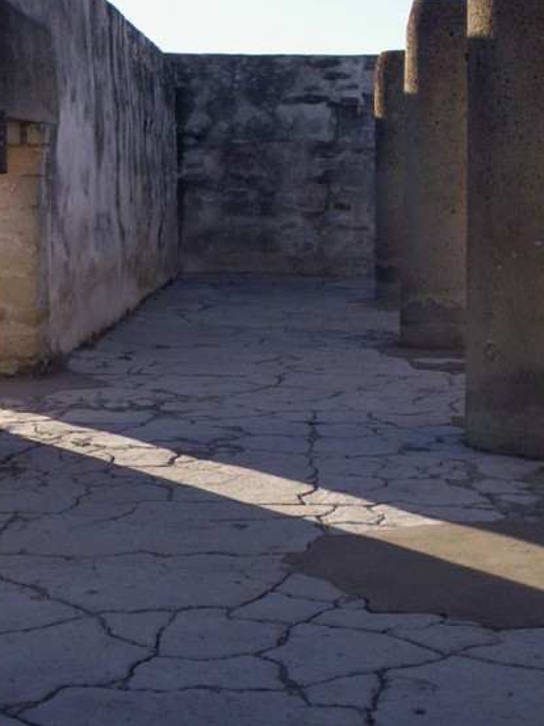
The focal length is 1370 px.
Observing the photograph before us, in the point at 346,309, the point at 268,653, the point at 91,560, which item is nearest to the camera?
the point at 268,653

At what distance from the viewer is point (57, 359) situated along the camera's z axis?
24.2ft

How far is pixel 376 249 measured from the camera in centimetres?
1127

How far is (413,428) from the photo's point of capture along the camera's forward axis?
18.6 feet

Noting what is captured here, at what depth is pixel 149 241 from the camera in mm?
11509

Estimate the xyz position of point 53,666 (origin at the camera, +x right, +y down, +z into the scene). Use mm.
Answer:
(-470, 649, 2985)

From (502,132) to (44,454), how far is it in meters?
2.04

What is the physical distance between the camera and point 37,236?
6.75 meters

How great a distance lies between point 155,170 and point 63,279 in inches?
182

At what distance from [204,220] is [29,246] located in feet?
25.3

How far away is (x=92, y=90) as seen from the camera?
28.2ft

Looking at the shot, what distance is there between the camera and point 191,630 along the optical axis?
127 inches

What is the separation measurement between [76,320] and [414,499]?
3.98 m

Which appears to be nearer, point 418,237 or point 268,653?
point 268,653

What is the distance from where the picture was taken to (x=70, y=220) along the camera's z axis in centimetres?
780

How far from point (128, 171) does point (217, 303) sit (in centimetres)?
152

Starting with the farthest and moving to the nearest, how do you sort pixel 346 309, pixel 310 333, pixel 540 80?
pixel 346 309
pixel 310 333
pixel 540 80

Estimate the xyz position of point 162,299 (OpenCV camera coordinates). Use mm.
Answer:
(-921, -536, 11526)

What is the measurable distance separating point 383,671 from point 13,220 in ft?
13.8

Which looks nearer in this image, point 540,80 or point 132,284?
point 540,80

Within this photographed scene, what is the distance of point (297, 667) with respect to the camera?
2987mm

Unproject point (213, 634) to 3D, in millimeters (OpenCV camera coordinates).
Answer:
(-135, 623, 3195)

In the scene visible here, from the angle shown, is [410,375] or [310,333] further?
[310,333]
